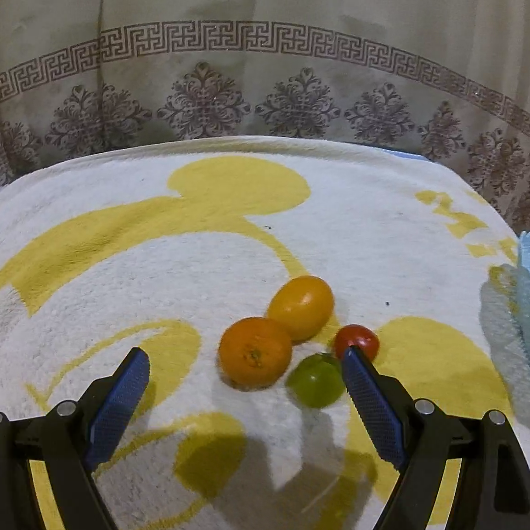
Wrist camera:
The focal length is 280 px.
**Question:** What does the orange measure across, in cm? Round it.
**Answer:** 4

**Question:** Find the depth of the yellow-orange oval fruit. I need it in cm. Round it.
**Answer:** 16

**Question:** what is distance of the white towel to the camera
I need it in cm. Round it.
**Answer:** 21

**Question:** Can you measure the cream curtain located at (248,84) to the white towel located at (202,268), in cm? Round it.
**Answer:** 31

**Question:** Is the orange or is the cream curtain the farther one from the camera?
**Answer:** cream curtain

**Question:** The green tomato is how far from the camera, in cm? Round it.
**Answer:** 13

